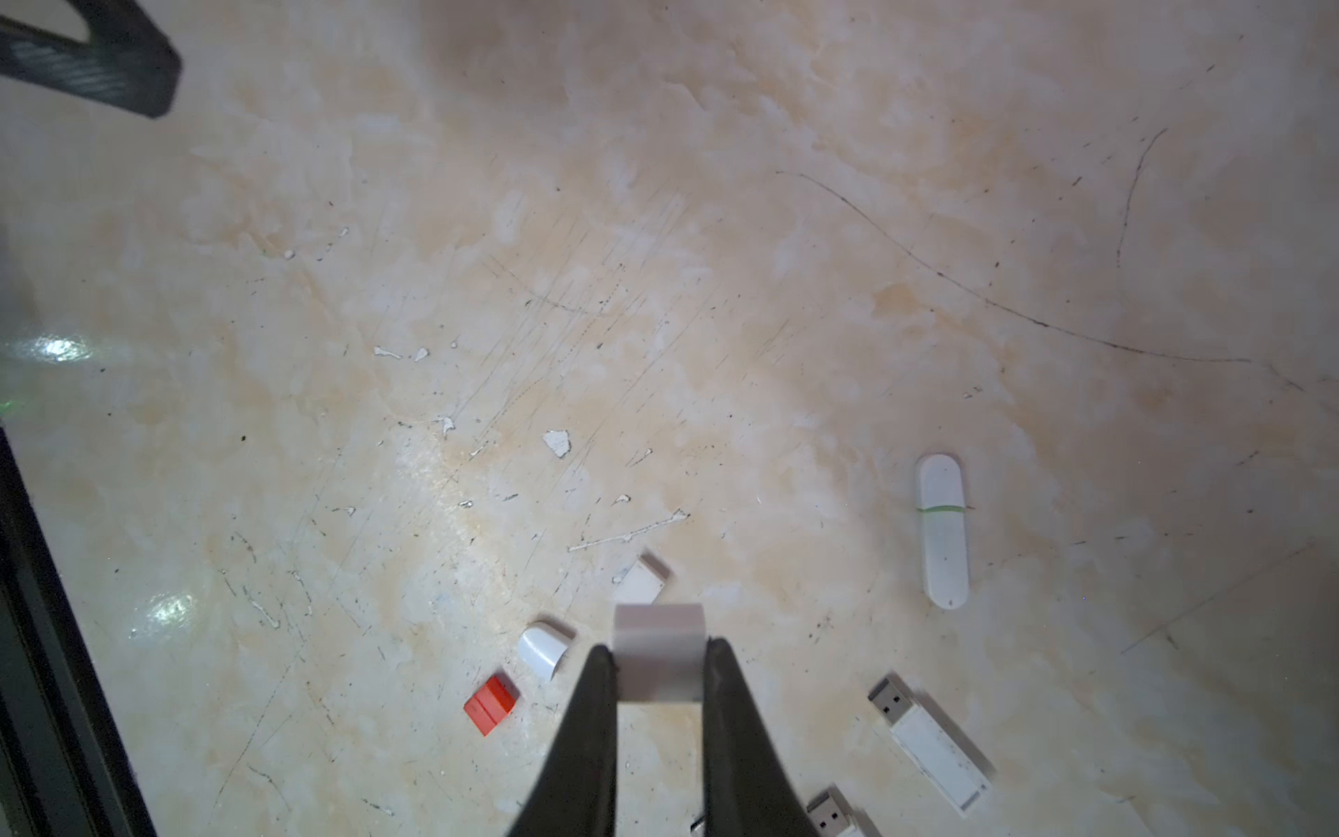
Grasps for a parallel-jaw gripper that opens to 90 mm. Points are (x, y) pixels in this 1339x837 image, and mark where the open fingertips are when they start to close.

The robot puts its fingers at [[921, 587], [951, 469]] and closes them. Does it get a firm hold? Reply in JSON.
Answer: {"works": false, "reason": "too_narrow"}

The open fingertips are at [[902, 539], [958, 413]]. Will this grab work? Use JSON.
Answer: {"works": false, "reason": "slips"}

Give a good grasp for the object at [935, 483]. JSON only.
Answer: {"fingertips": [[891, 528], [983, 526]]}

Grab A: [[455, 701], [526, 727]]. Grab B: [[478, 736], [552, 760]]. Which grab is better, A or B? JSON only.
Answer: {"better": "A", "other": "slips"}

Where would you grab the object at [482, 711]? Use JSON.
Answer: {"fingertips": [[455, 657], [527, 751]]}

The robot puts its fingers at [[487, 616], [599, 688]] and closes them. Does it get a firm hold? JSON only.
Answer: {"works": true}

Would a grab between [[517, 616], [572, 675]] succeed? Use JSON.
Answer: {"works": true}

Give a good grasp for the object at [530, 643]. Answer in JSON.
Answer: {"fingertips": [[506, 614], [580, 682]]}

